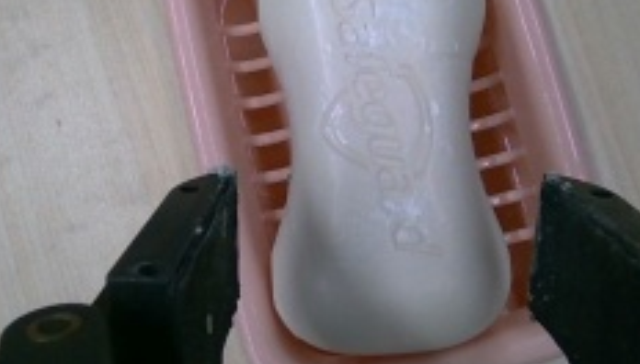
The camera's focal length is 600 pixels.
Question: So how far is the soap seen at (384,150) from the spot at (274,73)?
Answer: about 38 mm

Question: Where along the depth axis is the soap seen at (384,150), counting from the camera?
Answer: about 119 mm

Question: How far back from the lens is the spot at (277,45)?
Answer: about 130 mm

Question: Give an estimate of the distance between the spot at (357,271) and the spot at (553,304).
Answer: about 39 mm

